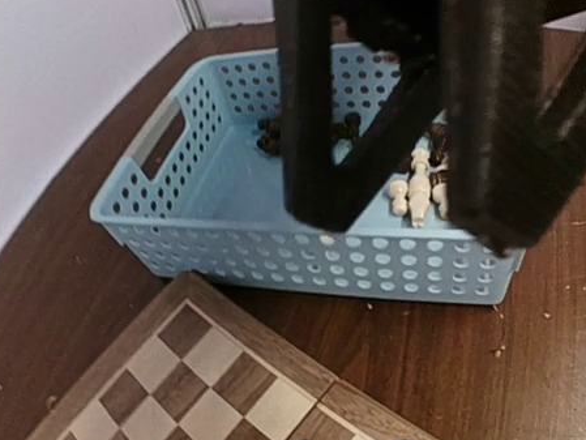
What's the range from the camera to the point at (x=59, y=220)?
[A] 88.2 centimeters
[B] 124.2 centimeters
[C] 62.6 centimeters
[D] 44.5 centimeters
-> [D]
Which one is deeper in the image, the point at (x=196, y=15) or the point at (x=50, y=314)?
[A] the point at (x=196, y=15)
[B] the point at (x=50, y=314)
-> [A]
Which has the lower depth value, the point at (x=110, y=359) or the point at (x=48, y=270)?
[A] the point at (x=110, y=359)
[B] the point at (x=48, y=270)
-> [A]
